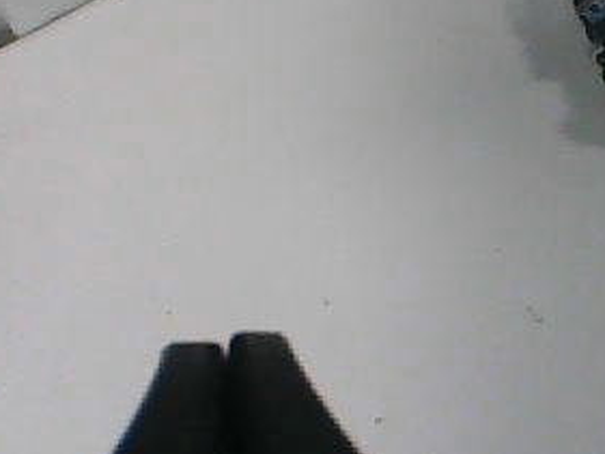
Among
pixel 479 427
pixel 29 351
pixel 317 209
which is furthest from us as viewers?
pixel 29 351

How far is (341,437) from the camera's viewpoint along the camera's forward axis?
0.294 ft

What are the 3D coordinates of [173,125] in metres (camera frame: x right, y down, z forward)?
(-0.067, -0.052, 0.542)

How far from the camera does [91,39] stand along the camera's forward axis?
57.5cm

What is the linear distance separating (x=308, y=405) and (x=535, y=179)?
386mm

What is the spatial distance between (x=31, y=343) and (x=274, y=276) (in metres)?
0.136

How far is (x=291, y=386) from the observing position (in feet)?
0.327

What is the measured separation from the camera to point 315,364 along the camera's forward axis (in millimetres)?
485

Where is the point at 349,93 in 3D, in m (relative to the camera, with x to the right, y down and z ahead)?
(0.023, -0.065, 0.510)

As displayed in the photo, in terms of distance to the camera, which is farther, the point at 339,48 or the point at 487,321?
the point at 339,48

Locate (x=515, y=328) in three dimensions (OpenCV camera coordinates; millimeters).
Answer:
(89, 42, 455)

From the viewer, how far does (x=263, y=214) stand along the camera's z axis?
0.511m

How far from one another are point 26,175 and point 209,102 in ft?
0.371

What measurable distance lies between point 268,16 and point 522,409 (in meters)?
0.229

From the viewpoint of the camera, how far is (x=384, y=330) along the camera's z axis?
0.476 m

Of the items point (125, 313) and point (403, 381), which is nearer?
point (403, 381)

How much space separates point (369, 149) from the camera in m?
0.499

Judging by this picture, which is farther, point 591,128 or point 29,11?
point 29,11

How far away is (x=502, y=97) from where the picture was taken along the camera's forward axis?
0.481 m

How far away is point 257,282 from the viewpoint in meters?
0.504

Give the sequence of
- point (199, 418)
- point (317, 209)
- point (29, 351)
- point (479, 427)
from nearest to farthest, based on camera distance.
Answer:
point (199, 418)
point (479, 427)
point (317, 209)
point (29, 351)

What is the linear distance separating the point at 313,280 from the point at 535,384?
0.108 meters

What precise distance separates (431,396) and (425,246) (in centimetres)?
6.5
